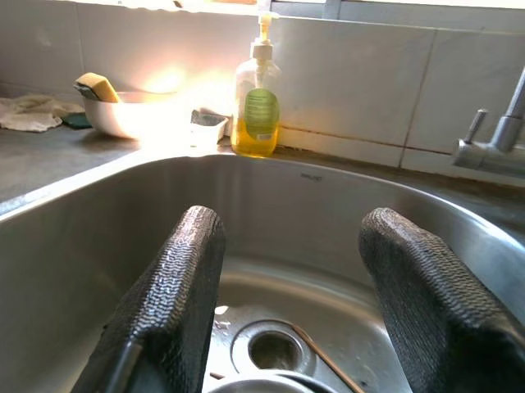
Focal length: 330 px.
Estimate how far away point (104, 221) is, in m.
0.367
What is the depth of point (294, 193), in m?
0.480
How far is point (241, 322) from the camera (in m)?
0.455
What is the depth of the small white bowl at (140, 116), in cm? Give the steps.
Actual span ≈ 15.2 cm
Edges: (86, 116), (188, 116)
Apparent span = 188 - 86 = 102 px
Distance from the camera = focal length × actual span / apparent span = 330 × 15.2 / 102 = 49.2 cm
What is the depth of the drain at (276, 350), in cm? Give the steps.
Actual span ≈ 6.6 cm
Edges: (248, 350), (299, 350)
Apparent span = 299 - 248 = 51 px
Distance from the camera = focal length × actual span / apparent span = 330 × 6.6 / 51 = 42.7 cm
